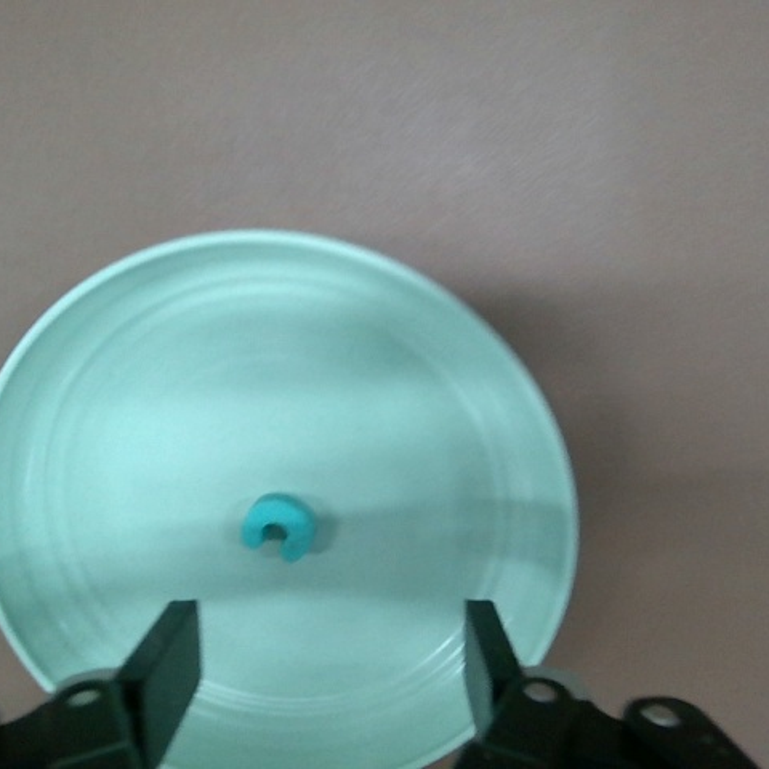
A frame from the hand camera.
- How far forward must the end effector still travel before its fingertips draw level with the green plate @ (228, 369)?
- 49 millimeters
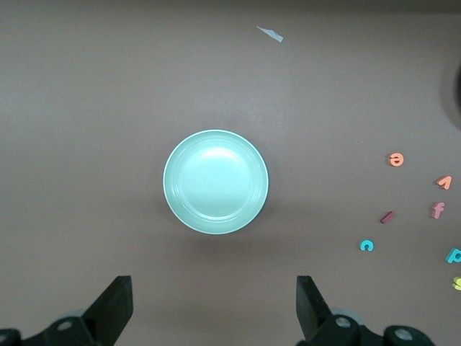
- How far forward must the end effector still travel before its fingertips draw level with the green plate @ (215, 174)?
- 380 millimeters
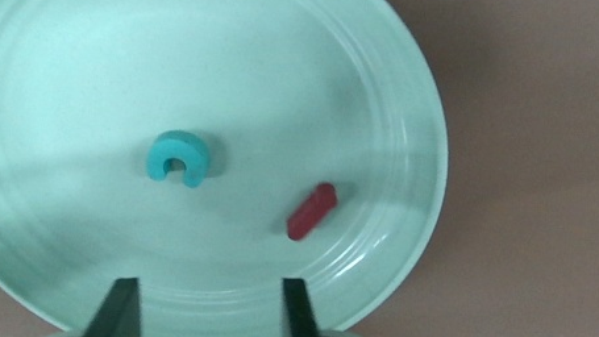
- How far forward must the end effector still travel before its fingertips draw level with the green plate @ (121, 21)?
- 29 millimeters
